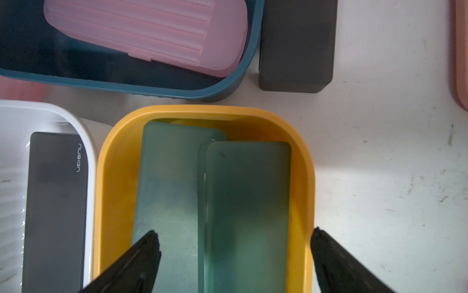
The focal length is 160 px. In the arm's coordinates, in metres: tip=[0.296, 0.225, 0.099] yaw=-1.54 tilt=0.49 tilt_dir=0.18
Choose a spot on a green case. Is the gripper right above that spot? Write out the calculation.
Green case: at (166, 212)
Going straight down, the gripper lands at: (236, 232)
Error right in the image ≈ -0.057 m
Error up in the image ≈ 0.002 m
Image right, in the arm's axes = (cos(yaw), sin(yaw)) = (cos(-1.54), sin(-1.54)) = (0.031, -1.000)
Image up, in the arm's axes = (-sin(yaw), cos(yaw)) = (1.000, 0.031)
Move = error right · image right + error up · image up = -0.057 · (0.031, -1.000) + 0.002 · (1.000, 0.031) = (0.000, 0.057) m
Goal = tip + move = (0.296, 0.225) + (0.000, 0.057) = (0.296, 0.282) m
Length of the move = √(0.000² + 0.057²) = 0.057 m
Lined up (within 0.02 m)? 0.057 ≥ 0.02, so no
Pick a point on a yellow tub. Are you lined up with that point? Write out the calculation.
Yellow tub: at (119, 180)
Going straight down, the gripper lands at: (236, 232)
Error right in the image ≈ -0.099 m
Error up in the image ≈ 0.023 m
Image right, in the arm's axes = (cos(yaw), sin(yaw)) = (cos(-1.54), sin(-1.54)) = (0.031, -1.000)
Image up, in the arm's axes = (-sin(yaw), cos(yaw)) = (1.000, 0.031)
Move = error right · image right + error up · image up = -0.099 · (0.031, -1.000) + 0.023 · (1.000, 0.031) = (0.020, 0.100) m
Goal = tip + move = (0.296, 0.225) + (0.020, 0.100) = (0.316, 0.325) m
Length of the move = √(0.020² + 0.100²) = 0.102 m
Lined up (within 0.02 m)? 0.102 ≥ 0.02, so no
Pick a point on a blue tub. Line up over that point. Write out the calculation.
Blue tub: at (41, 56)
Going straight down, the gripper lands at: (236, 232)
Error right in the image ≈ -0.215 m
Error up in the image ≈ 0.139 m
Image right, in the arm's axes = (cos(yaw), sin(yaw)) = (cos(-1.54), sin(-1.54)) = (0.031, -1.000)
Image up, in the arm's axes = (-sin(yaw), cos(yaw)) = (1.000, 0.031)
Move = error right · image right + error up · image up = -0.215 · (0.031, -1.000) + 0.139 · (1.000, 0.031) = (0.132, 0.219) m
Goal = tip + move = (0.296, 0.225) + (0.132, 0.219) = (0.428, 0.444) m
Length of the move = √(0.132² + 0.219²) = 0.256 m
Lined up already (within 0.02 m)? 0.256 ≥ 0.02, so no
